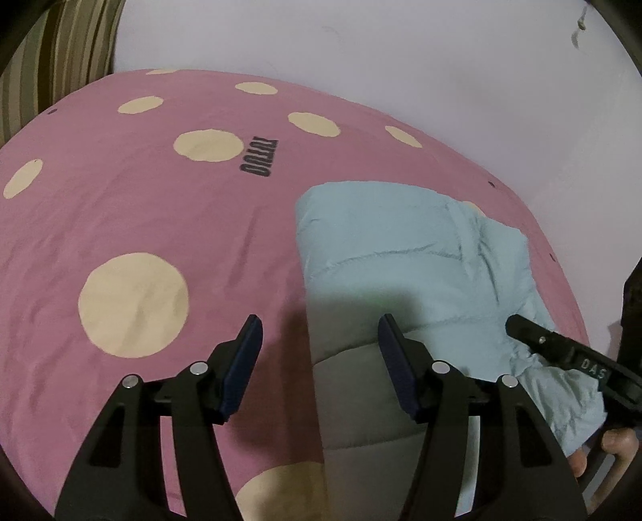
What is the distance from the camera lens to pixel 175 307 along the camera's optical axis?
173 millimetres

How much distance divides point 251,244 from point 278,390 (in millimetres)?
138

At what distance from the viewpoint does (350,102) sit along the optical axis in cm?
62.6

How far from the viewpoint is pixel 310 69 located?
0.585 meters

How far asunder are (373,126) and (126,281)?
60.2cm

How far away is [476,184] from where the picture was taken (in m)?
0.598

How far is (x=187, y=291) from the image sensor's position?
7.29 inches

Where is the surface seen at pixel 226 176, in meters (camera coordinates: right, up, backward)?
(-0.115, 0.106, -0.283)

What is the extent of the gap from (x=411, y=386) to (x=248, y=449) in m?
0.132

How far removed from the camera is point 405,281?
0.140 metres

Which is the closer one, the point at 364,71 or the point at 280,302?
the point at 280,302

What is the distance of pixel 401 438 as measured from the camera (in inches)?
3.26

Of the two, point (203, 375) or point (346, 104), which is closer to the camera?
point (203, 375)

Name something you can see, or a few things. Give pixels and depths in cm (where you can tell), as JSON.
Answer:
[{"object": "wall", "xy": [362, 48]}, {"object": "bed", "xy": [160, 225], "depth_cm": 21.3}, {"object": "folded jacket", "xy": [406, 256], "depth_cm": 15.2}]

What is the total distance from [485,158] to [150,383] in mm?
1052

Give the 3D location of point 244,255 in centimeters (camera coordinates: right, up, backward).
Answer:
(-7.0, 0.6, -22.7)

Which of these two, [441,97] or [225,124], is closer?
[225,124]

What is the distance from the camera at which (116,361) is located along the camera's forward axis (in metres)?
0.129
